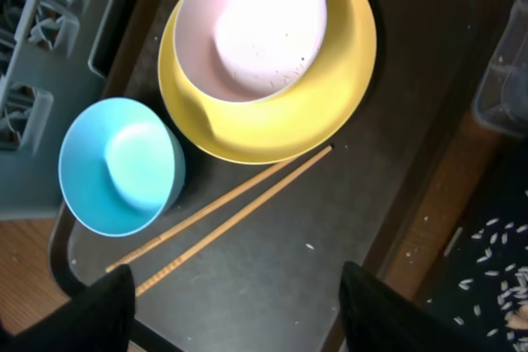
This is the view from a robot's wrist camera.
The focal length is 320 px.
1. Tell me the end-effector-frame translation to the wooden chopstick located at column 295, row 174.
55 mm right, 42 mm down, 176 mm forward.
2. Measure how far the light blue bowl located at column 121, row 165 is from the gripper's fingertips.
258 mm.
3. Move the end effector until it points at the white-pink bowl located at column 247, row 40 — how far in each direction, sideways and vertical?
14 mm right, 63 mm up.
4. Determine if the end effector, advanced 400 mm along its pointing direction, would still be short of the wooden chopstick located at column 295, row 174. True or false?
False.
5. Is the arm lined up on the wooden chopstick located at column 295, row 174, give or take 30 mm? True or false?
False.
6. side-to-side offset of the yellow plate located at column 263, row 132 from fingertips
27 mm right.
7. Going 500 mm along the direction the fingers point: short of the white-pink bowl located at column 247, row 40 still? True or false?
False.
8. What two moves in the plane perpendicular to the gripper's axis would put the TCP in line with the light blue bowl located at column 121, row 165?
113 mm left, 55 mm down.
